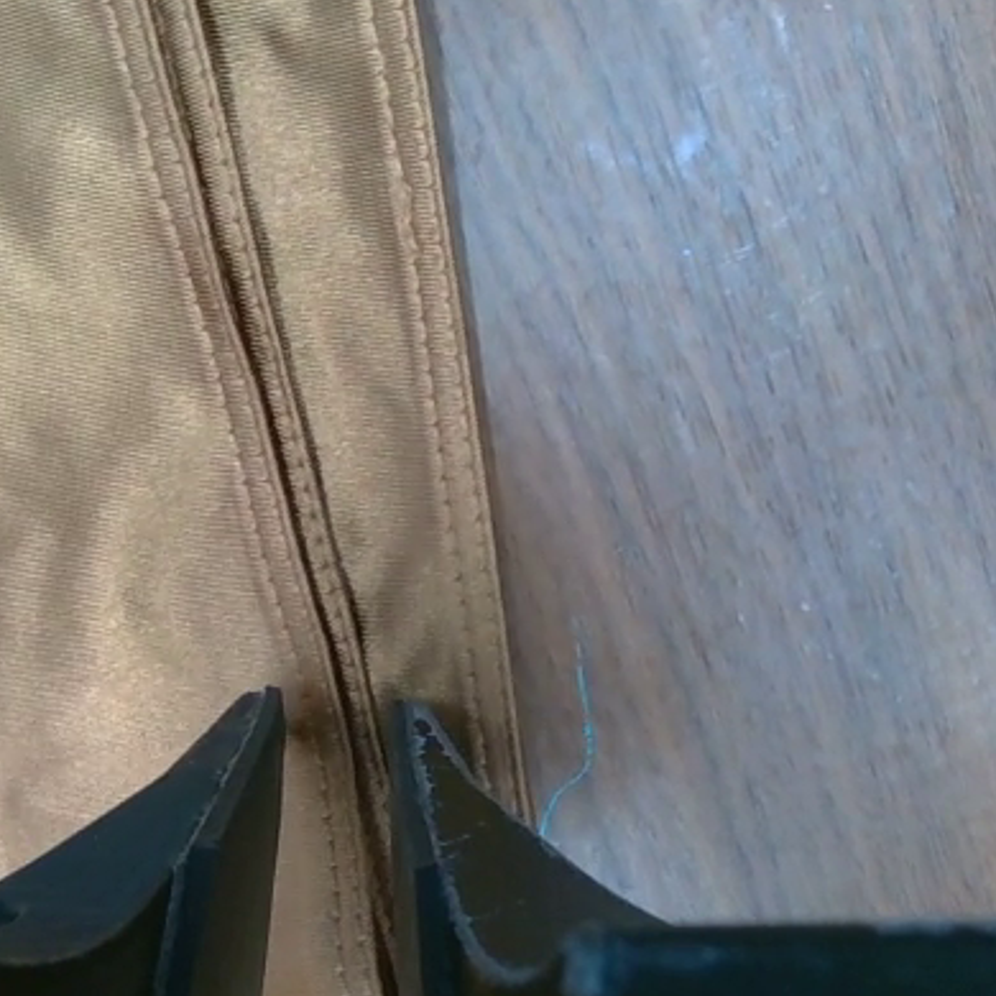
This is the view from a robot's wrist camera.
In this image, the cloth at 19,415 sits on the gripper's left.
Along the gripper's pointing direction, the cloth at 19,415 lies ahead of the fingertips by 3.5 centimeters.
